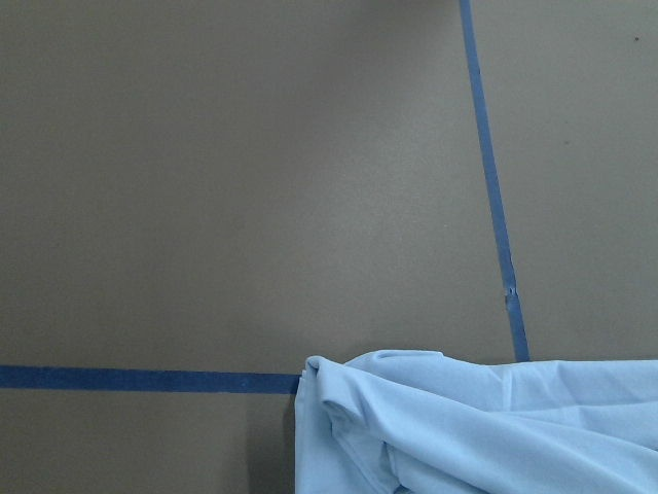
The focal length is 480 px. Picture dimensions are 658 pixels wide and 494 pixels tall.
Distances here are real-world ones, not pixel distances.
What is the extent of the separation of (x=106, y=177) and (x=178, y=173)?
0.038 meters

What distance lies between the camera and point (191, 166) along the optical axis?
27.9cm

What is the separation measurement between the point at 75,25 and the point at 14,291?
17.0 centimetres

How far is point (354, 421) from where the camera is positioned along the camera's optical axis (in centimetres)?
23.4

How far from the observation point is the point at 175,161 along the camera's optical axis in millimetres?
277

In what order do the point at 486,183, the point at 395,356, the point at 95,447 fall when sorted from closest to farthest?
1. the point at 95,447
2. the point at 395,356
3. the point at 486,183

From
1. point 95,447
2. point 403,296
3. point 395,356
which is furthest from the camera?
point 403,296

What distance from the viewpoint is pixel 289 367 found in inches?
9.86

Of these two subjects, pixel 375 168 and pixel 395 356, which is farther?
pixel 375 168

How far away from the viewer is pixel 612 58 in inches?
16.89

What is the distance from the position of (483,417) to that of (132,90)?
0.273 meters

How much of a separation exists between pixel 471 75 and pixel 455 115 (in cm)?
4.5

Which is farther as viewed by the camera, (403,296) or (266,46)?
(266,46)

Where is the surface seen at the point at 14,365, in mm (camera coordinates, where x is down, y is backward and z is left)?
(53, -218, 144)

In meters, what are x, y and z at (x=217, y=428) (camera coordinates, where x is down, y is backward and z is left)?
(0.086, -0.231, 0.054)

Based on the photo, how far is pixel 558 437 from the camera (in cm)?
26.5

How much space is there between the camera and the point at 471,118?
353 millimetres

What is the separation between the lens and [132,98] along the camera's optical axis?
0.285 m

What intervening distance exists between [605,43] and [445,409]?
1.245ft

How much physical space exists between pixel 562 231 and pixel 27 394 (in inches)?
13.17

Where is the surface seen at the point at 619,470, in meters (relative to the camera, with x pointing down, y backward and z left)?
(0.126, -0.271, -0.165)

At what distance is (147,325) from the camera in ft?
0.787

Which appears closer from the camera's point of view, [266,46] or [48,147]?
[48,147]
